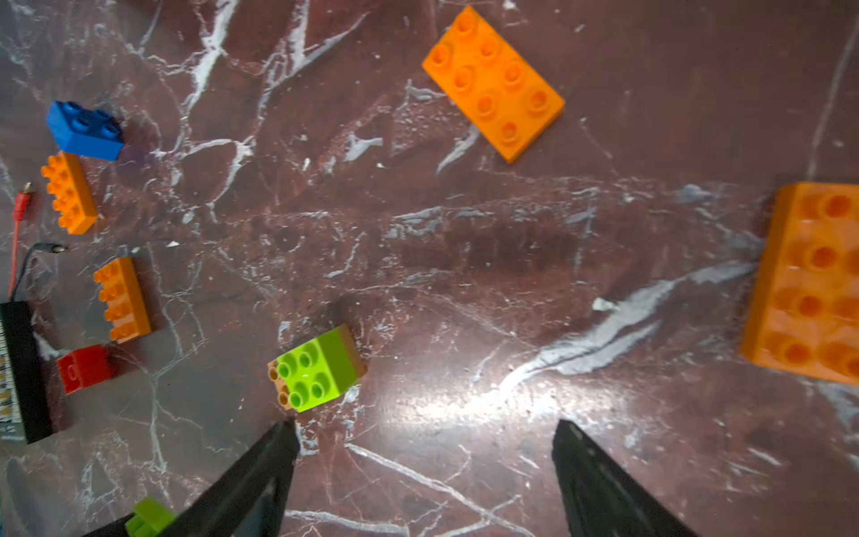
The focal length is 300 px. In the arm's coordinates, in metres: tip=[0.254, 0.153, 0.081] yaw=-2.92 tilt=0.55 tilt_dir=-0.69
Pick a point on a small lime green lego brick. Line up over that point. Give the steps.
Small lime green lego brick: at (320, 368)
Going straight down, the gripper lands at: (471, 360)
Gap right in the picture ≈ -0.075 m
Gap up in the picture ≈ -0.005 m
Picture right, in the arm's axes = (cos(yaw), sin(yaw)) = (cos(-2.92), sin(-2.92)) = (-0.976, -0.220)
Picture up, in the arm's axes = (-sin(yaw), cos(yaw)) = (0.220, -0.976)
Move = gap right × picture right + gap up × picture up = -0.075 × (-0.976, -0.220) + (-0.005) × (0.220, -0.976) = (0.072, 0.021) m
Goal = tip + move = (0.254, 0.153) + (0.072, 0.021) = (0.326, 0.174) m
Length of the move = √(0.072² + 0.021²) = 0.075 m
Lined up before moving (within 0.02 m)? 0.075 ≥ 0.02, so no
